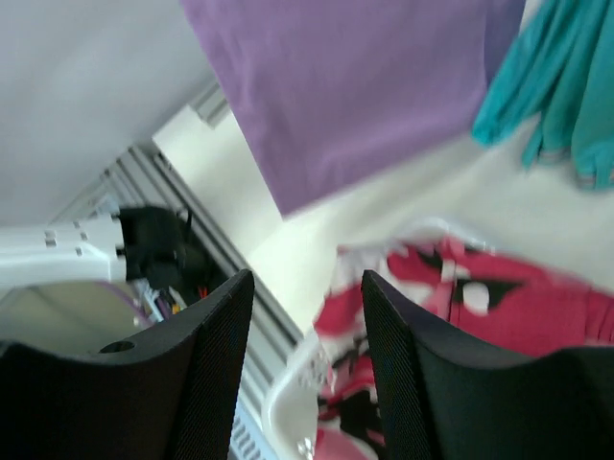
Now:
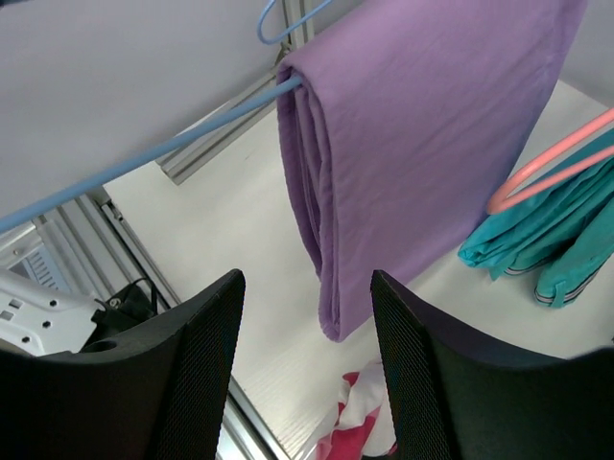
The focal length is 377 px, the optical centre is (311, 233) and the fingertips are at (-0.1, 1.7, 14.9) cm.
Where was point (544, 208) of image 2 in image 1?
[543, 50]
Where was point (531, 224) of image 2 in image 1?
[533, 75]
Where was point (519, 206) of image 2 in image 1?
[518, 53]
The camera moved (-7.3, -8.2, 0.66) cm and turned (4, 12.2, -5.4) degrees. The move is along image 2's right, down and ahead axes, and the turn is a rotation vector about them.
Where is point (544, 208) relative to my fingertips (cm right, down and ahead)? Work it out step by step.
In image 1: (543, 50)
Lens distortion: small
With the camera's turn undone = (543, 50) rotated by (-4, -12.2, 5.4) degrees = (452, 114)
Parallax in y = 114 - 208 = -94 px
Pixels from centre = 114 - 233 = -119 px
Depth = (focal length × move down - pixels from centre × move ahead) / parallax = (377 × (-8.2) - (-119) × 0.66) / (-94) = (-3091.4 - (-78.54)) / (-94) = -3012.86 / (-94) = 32.1 cm
Right of the camera ≈ 20.2 cm
Down from the camera ≈ -2.1 cm
Offset = (right, down, depth) - fingertips = (20.2, -2.1, 32.1) - (-0.1, 1.7, 14.9) = (20.3, -3.8, 17.2) cm
Is that point where the fingertips would close? no
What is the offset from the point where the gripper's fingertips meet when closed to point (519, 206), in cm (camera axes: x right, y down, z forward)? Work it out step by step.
In image 1: (518, 53)
Lens distortion: small
With the camera's turn undone = (518, 53) rotated by (-4, -12.2, 5.4) degrees = (432, 113)
Parallax in y = 113 - 206 = -93 px
Pixels from centre = 113 - 233 = -120 px
Depth = (focal length × move down - pixels from centre × move ahead) / parallax = (377 × (-8.2) - (-120) × 0.66) / (-93) = (-3091.4 - (-79.2)) / (-93) = -3012.2 / (-93) = 32.4 cm
Right of the camera ≈ 18.1 cm
Down from the camera ≈ -2.3 cm
Offset = (right, down, depth) - fingertips = (18.1, -2.3, 32.4) - (-0.1, 1.7, 14.9) = (18.2, -4.0, 17.5) cm
Is that point where the fingertips would close? no
